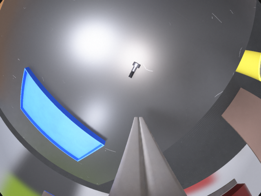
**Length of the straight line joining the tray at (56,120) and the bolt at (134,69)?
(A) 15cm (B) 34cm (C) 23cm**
(C) 23cm

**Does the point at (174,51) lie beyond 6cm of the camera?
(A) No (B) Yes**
(B) Yes

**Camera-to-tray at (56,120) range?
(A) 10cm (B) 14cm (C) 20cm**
(C) 20cm

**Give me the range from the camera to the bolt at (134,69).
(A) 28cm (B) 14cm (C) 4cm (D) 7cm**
(B) 14cm

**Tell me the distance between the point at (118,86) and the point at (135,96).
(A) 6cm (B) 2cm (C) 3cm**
(C) 3cm

